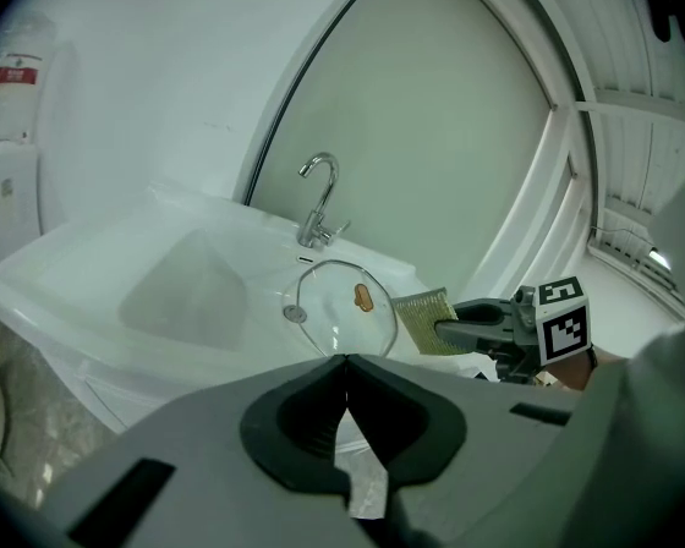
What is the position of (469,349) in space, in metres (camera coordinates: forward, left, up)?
(0.204, -0.163, -0.099)

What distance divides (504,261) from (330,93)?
1.518 m

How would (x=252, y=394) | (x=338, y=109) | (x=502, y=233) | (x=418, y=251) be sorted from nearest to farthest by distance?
(x=252, y=394) < (x=338, y=109) < (x=418, y=251) < (x=502, y=233)

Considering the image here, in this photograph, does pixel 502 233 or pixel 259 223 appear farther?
pixel 502 233

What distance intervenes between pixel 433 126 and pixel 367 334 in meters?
0.934

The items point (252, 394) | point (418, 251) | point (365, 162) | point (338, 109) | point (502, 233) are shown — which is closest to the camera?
point (252, 394)

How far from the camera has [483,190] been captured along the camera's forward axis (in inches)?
36.26

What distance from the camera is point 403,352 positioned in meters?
0.476

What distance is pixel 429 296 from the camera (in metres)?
0.236

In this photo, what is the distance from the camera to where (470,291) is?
1322mm

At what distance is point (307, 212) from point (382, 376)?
71.3 cm

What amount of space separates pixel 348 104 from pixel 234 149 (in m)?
0.454

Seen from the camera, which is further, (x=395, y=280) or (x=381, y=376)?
(x=395, y=280)

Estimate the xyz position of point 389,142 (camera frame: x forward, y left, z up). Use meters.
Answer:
(0.655, -0.197, 0.547)

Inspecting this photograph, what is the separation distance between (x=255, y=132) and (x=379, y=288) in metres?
0.603

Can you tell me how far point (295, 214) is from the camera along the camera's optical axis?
27.56 inches

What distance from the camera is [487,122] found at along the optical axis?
69.9 cm

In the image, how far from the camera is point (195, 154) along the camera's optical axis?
38.1cm

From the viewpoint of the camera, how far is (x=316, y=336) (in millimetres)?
470

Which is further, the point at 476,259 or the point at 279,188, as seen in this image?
the point at 476,259

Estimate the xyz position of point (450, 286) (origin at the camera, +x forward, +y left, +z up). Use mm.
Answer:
(1260, -803, -101)

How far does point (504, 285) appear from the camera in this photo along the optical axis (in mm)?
1195

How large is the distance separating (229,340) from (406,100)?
3.356 feet
